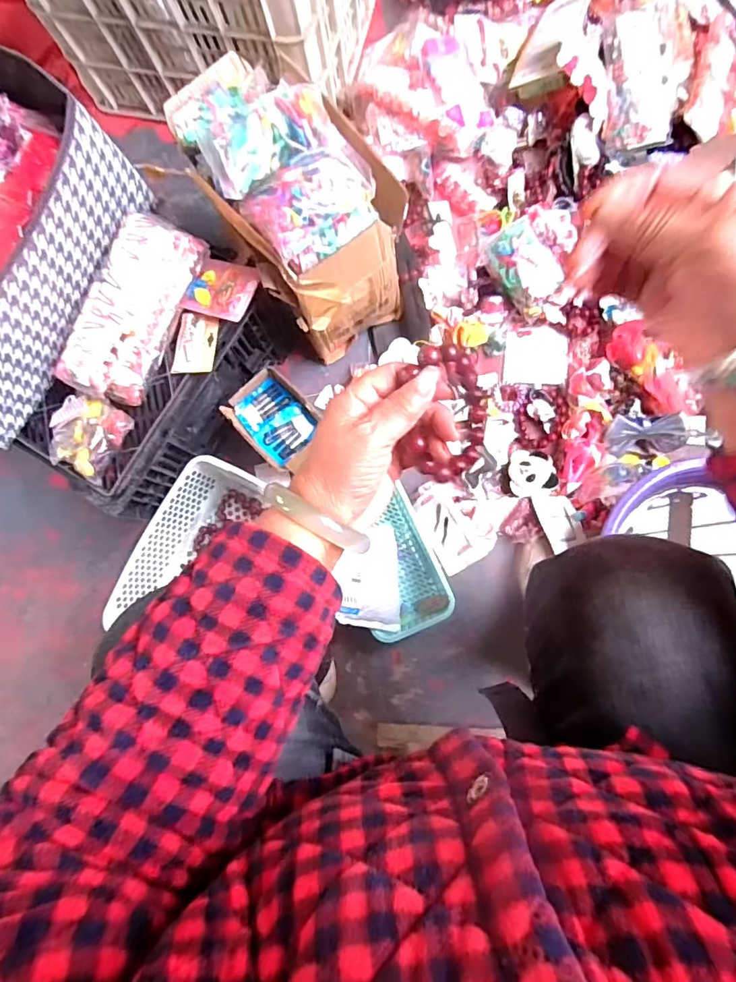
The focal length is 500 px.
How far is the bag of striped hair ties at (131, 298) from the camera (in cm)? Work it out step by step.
Endpoints: (171, 224), (92, 396)
True span ~ 23.7 cm
Apparent span = sqrt((171 - 92)**2 + (396 - 224)**2) = 189 px
Distance from the camera = focal length * true span / apparent span = 500 * 23.7 / 189 = 62.7 cm
